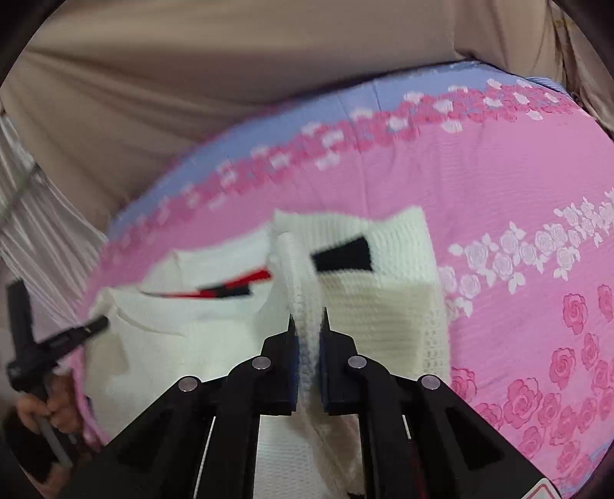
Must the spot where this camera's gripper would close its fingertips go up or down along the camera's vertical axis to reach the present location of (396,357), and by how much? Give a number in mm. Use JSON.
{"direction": "down", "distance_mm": 26}

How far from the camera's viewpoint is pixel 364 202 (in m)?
0.241

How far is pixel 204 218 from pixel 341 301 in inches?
11.36

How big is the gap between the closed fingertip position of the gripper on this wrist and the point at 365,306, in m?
0.045

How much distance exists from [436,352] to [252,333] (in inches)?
5.94

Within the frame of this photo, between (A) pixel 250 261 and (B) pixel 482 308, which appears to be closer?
(B) pixel 482 308

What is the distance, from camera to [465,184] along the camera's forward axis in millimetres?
197

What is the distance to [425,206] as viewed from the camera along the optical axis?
0.676 ft

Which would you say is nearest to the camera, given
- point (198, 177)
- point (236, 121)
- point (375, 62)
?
point (375, 62)

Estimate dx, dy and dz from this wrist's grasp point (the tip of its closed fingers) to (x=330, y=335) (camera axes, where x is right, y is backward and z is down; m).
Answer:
(0.009, 0.032, -0.003)

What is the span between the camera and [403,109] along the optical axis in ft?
0.975

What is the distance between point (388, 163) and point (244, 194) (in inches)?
8.24

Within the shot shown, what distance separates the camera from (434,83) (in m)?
0.298

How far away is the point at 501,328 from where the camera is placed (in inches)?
5.01

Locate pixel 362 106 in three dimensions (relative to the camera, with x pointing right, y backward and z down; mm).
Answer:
(94, -340, -256)

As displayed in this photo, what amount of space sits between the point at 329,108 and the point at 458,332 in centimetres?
41.6

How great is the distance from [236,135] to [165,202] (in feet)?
0.765

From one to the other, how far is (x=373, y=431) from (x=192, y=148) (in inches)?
30.95

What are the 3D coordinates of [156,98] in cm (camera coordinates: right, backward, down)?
(-37.7, -40.6, -39.7)

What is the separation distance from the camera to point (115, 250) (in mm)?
515

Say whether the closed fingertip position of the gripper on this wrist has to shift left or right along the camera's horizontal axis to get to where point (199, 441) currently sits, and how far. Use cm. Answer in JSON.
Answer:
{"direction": "left", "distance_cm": 3.4}

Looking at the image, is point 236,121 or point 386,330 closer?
point 386,330

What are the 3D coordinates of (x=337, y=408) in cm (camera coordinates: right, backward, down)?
(1.0, -6.7, 5.0)

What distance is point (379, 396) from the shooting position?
2.41 inches

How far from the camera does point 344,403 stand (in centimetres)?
6.6

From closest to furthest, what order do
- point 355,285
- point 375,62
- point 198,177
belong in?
point 355,285 → point 375,62 → point 198,177
